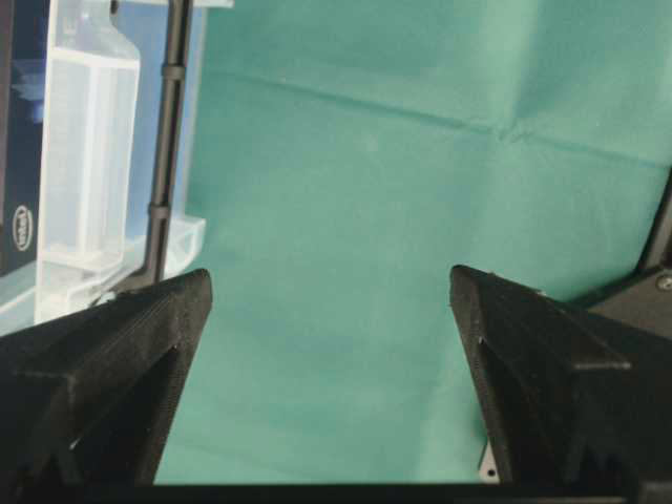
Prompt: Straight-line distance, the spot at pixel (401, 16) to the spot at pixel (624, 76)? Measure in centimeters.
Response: I get 11.7 cm.

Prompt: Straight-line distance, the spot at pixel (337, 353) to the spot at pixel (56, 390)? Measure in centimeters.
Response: I get 33.4 cm.

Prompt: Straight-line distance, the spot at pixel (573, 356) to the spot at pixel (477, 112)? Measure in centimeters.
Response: I get 28.1 cm.

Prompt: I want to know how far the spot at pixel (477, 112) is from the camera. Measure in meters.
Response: The camera is 0.362 m from the spot at pixel (477, 112).

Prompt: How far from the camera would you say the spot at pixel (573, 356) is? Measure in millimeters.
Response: That's 99 mm.

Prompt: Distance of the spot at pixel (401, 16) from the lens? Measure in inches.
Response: Maybe 13.9 in.

